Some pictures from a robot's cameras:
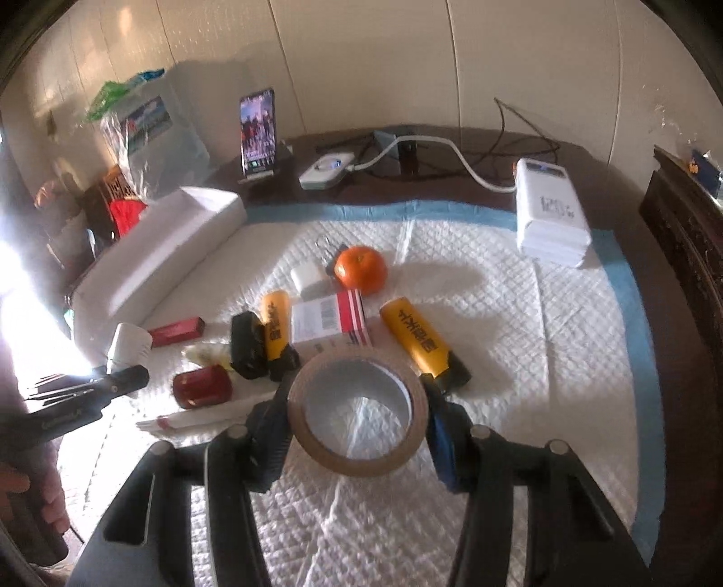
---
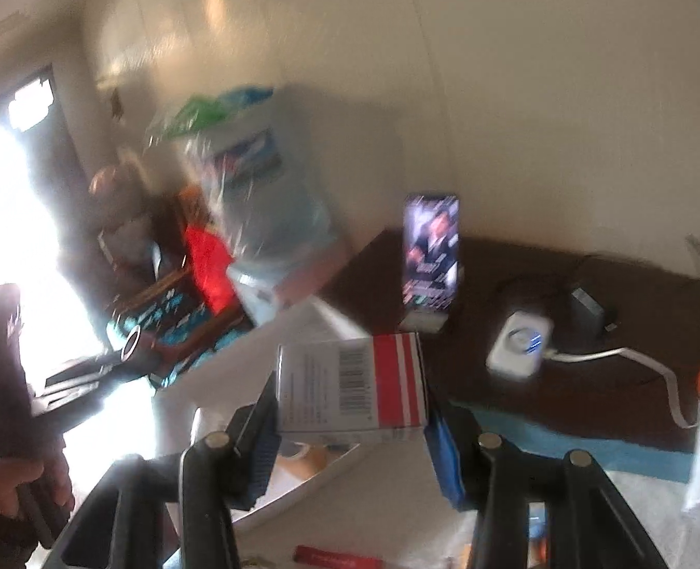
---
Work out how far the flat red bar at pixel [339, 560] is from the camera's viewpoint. ~0.200 m
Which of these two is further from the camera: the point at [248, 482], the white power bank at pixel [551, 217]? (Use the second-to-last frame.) The white power bank at pixel [551, 217]
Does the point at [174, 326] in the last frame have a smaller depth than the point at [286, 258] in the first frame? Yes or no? No
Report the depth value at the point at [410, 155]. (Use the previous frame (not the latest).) ~0.394 m
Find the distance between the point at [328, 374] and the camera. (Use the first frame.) ~0.108 m
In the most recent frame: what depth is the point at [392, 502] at ~0.248 m
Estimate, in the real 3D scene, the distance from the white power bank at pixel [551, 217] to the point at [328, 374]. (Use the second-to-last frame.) ~0.220 m
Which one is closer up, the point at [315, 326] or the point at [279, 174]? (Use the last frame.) The point at [315, 326]
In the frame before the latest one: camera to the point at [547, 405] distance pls ~0.139 m
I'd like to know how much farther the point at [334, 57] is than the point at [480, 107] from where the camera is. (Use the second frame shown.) ~0.099 m
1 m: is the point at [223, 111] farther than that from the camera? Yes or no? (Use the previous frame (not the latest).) No
